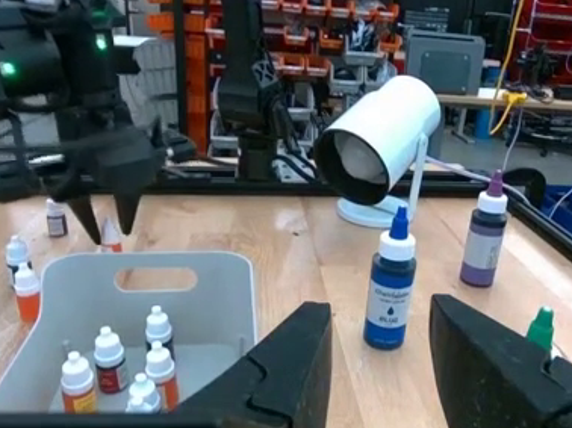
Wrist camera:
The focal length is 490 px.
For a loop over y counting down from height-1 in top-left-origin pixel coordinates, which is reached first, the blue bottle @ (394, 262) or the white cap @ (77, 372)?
the white cap
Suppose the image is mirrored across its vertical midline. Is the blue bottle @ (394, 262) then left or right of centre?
left
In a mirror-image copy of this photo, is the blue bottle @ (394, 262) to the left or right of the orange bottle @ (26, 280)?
left
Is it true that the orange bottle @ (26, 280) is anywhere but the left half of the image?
no
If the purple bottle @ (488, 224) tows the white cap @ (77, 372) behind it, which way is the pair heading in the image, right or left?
right
